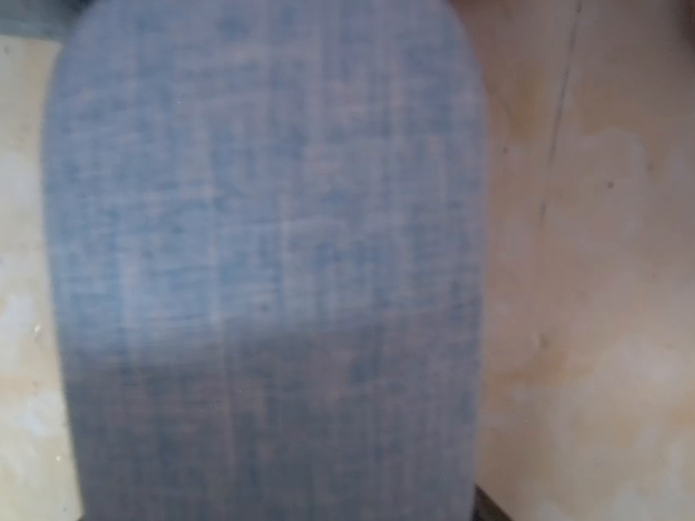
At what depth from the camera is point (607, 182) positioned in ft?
0.304

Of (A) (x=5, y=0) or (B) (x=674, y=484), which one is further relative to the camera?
(B) (x=674, y=484)

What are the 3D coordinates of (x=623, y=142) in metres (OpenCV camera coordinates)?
(0.053, -0.021, 0.092)

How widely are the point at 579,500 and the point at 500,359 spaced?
0.133 ft

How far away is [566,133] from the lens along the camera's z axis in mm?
90

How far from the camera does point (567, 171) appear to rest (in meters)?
0.091

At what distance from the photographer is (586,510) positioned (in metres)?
0.107

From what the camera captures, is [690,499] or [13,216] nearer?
[13,216]

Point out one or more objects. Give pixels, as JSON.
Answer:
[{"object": "denim-blue case", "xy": [268, 271]}]

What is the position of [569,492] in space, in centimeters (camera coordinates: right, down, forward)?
(5.2, 5.3, 10.6)

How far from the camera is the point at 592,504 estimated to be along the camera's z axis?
0.107 m

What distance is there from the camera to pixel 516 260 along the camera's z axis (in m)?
0.094

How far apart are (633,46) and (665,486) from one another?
0.302 feet

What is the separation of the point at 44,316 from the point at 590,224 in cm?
11.9

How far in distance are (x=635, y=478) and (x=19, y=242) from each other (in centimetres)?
15.0

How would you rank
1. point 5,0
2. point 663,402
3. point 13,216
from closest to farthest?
point 5,0, point 13,216, point 663,402

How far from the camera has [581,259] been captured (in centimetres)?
9.5

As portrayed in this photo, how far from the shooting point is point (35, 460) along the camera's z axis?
8.8 cm
